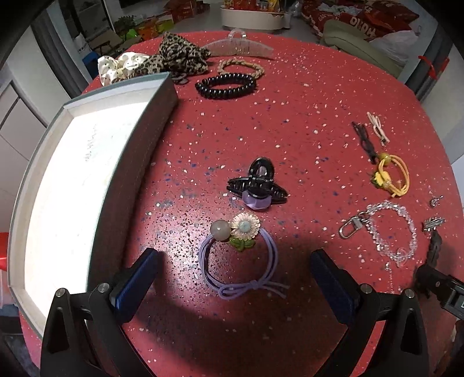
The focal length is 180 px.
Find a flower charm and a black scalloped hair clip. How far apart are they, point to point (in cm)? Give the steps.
Flower charm: pixel (245, 224), depth ≈ 11.6 cm
Black scalloped hair clip: pixel (257, 189), depth ≈ 10.9 cm
Gap in the image plane ≈ 2.4 cm
Depth gap = 11.6 − 10.9 = 0.7 cm
Total distance = √(gap in the image plane² + depth gap²) = √(2.4² + 0.7²) = 2.5 cm
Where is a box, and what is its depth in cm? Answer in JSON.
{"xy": [89, 184], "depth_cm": 13.0}
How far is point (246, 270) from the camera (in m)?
0.11
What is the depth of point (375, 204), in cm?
12.2
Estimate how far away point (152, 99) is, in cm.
12.1
